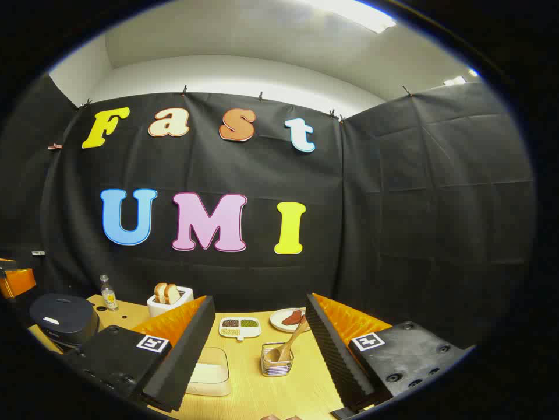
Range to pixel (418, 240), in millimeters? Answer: Depth: 752 mm.
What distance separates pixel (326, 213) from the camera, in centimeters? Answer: It's roughly 114.1 cm from the lens.
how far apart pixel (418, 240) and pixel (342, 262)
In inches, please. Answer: Approximately 19.9 in.
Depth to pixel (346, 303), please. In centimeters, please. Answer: It's 98.4 cm away.
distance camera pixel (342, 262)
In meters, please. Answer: I'd say 1.094 m.
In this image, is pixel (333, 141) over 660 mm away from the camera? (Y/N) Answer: Y
